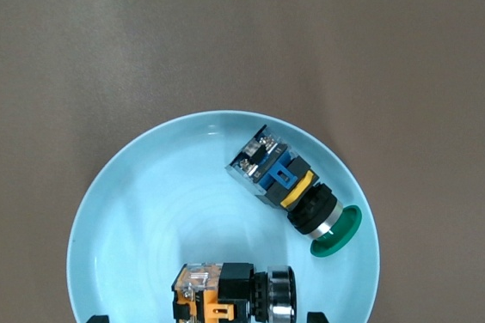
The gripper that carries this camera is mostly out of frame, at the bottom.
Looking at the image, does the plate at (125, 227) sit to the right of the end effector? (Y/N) N
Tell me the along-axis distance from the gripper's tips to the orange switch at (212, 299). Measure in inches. 0.6 inches ahead.
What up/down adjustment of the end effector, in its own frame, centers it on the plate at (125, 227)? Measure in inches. It's 1.5 inches up in the gripper's frame.
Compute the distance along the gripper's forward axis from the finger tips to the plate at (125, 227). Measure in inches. Still 1.8 inches.
